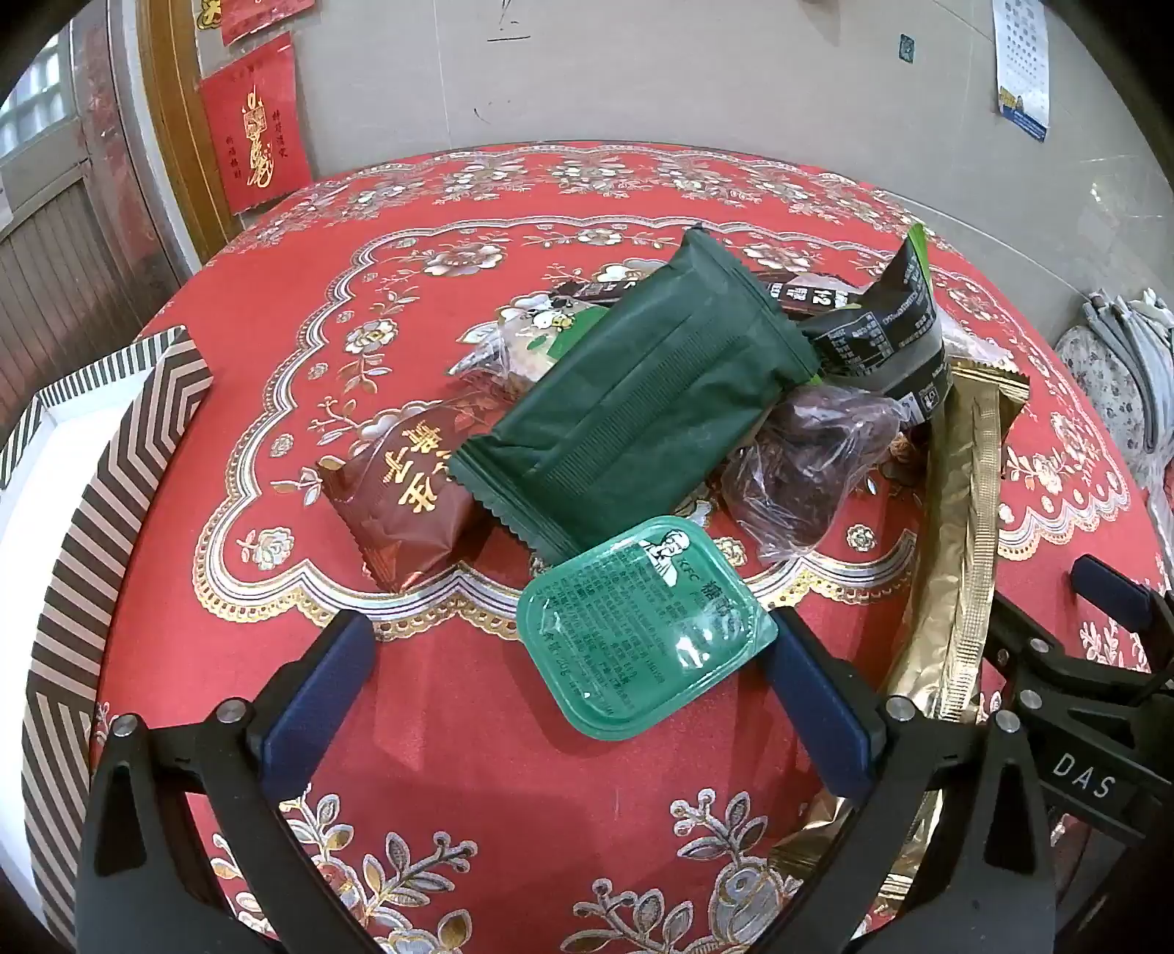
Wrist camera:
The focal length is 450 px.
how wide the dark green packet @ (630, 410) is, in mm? 48 millimetres, roughly.
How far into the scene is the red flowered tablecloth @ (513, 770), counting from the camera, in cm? Somewhere near 9.3 centimetres.
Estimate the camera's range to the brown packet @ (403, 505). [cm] I'd say 11.1 centimetres.
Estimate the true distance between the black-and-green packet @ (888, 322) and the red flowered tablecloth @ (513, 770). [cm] Somewhere around 15.5 centimetres.
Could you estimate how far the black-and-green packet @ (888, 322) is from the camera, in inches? Estimated at 3.9 inches.
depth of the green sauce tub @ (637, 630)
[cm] Approximately 9.6 centimetres.
